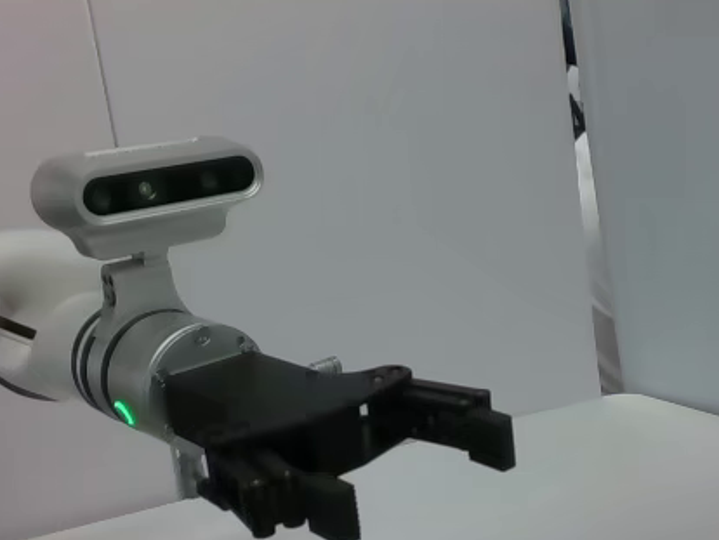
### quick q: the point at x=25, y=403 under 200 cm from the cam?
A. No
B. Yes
B

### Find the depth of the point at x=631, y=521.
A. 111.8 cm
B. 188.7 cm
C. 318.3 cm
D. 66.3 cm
D

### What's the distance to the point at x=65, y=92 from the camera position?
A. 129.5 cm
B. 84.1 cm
B

